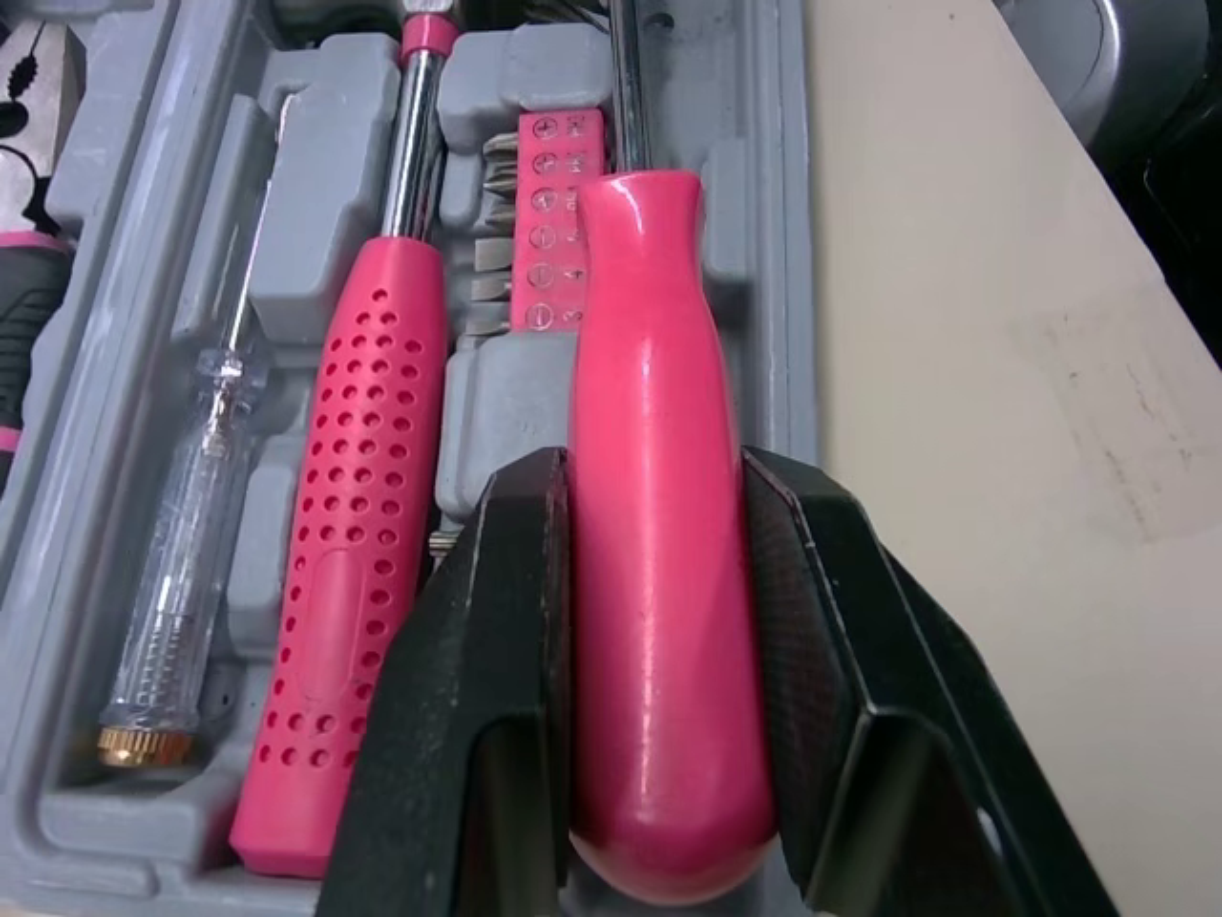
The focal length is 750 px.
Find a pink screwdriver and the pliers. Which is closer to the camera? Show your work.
Pink screwdriver: at (371, 447), depth ≈ 11.1 cm
Pliers: at (41, 56), depth ≈ 15.2 cm
Compare the depths: 11.1 < 15.2
Answer: pink screwdriver
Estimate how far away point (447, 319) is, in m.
0.132
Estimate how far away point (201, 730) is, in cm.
11.1
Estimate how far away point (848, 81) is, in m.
0.157
